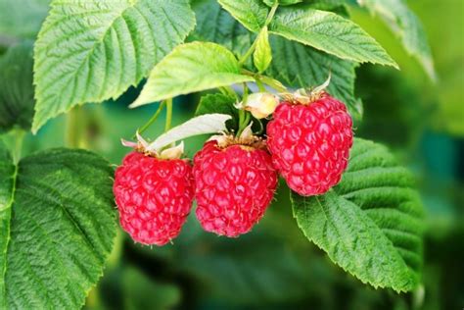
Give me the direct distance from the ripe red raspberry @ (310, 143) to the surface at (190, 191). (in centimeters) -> 3.2 cm
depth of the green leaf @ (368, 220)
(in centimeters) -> 31.0 cm
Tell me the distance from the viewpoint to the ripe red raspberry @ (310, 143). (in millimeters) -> 285 mm
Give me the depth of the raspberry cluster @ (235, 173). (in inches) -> 11.3 in
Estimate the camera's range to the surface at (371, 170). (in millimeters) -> 324 mm
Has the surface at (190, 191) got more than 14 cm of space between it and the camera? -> yes
